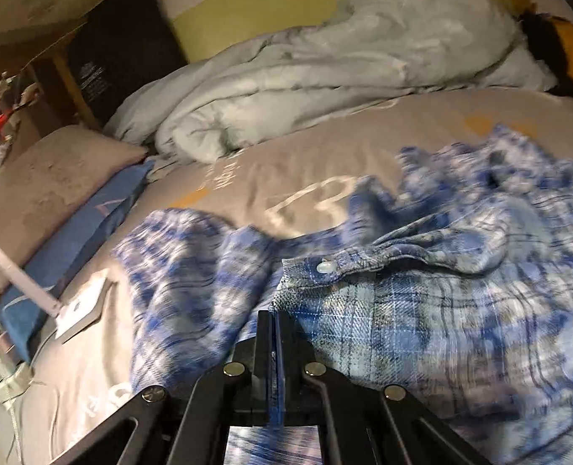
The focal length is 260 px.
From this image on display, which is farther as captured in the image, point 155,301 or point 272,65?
point 272,65

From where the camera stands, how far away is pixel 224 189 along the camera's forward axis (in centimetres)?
44.1

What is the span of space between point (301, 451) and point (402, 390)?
0.261 ft

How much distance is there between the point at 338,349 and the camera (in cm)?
10.2

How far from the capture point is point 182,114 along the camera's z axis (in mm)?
574

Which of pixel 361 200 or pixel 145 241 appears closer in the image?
pixel 361 200

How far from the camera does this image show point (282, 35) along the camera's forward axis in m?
0.574

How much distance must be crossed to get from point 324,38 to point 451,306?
26.15 inches

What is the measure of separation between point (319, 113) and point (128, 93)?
0.814 metres

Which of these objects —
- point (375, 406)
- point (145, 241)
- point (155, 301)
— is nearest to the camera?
point (375, 406)

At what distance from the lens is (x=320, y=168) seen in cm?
37.7

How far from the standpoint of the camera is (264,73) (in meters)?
0.490

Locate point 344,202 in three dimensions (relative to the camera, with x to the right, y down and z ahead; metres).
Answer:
(0.066, -0.034, 0.288)

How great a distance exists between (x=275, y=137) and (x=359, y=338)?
1.696ft

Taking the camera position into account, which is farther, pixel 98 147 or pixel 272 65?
pixel 98 147

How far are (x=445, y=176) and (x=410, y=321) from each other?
0.189 meters

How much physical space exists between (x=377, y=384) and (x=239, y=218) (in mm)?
283

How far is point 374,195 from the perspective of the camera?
207 mm

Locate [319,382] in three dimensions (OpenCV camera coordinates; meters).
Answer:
(0.011, 0.045, 0.068)

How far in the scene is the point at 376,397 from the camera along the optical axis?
0.065 meters

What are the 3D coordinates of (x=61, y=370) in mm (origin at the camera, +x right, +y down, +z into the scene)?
(-298, 178, 206)

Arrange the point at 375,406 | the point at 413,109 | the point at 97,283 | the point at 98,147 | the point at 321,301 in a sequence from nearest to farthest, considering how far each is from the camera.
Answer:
the point at 375,406, the point at 321,301, the point at 97,283, the point at 413,109, the point at 98,147

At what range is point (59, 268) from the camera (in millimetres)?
410
